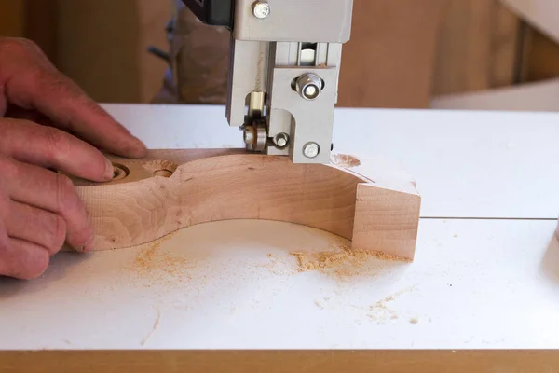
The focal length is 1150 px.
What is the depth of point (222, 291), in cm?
61.1
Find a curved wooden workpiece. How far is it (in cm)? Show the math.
Location: (245, 198)
Opposite edges: (77, 189), (418, 209)
Apparent size = sqrt((418 - 77)^2 + (209 - 189)^2) = 342 px
True size: about 20.0 cm
Depth = focal length * true size / apparent size = 1150 * 20.0 / 342 = 67.3 cm
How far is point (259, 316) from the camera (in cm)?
58.9
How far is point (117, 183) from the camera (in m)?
0.643
